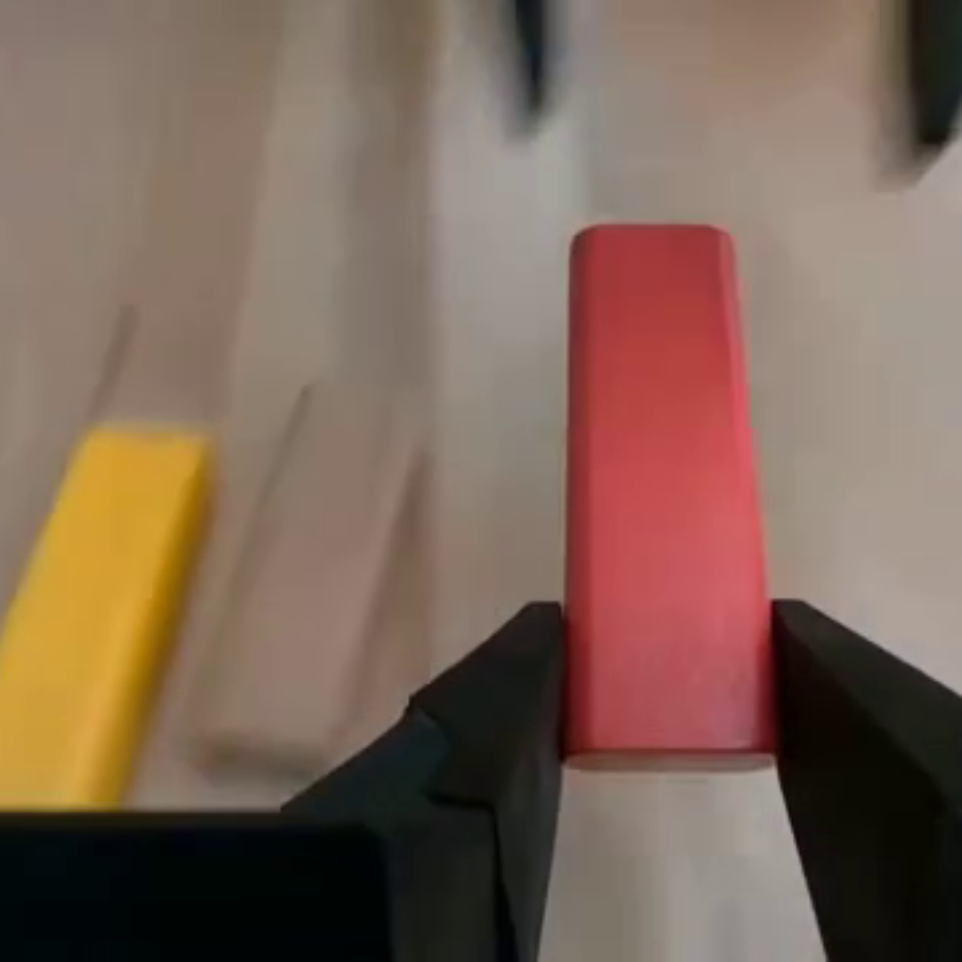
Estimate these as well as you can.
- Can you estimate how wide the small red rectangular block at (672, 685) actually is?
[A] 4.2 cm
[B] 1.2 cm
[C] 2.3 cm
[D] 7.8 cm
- [C]
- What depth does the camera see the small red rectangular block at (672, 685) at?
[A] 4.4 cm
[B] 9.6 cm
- [B]
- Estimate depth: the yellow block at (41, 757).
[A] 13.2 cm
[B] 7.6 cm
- [A]
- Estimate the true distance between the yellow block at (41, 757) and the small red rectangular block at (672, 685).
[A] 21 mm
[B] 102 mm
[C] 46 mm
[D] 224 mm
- [B]
